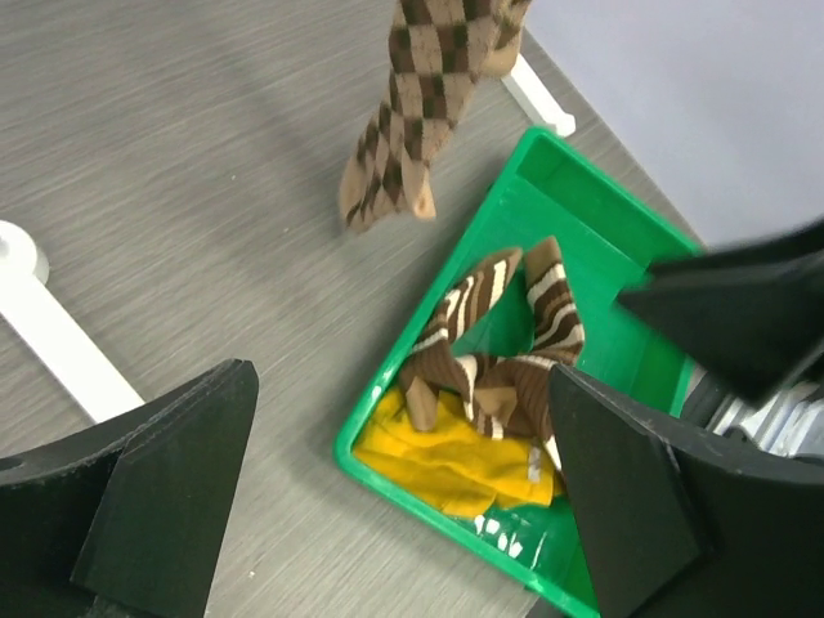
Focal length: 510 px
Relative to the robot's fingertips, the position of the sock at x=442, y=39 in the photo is higher.
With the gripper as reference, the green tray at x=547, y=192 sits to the right.
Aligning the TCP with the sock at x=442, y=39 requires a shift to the right.
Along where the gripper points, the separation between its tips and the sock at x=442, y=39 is 198 mm.
